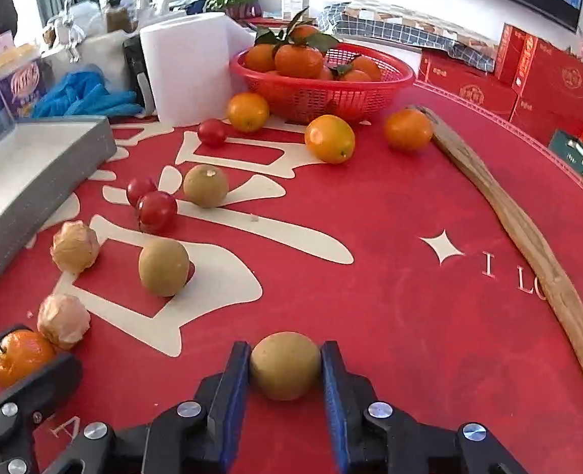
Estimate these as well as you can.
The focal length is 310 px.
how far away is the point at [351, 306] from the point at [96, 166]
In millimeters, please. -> 233 mm.
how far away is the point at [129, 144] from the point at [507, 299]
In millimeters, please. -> 313 mm.
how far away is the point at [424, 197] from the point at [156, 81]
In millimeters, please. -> 240 mm.
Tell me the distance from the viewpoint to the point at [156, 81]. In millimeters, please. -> 236 mm.
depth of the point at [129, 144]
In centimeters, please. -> 25.1 cm.
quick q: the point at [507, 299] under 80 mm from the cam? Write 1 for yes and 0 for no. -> 0
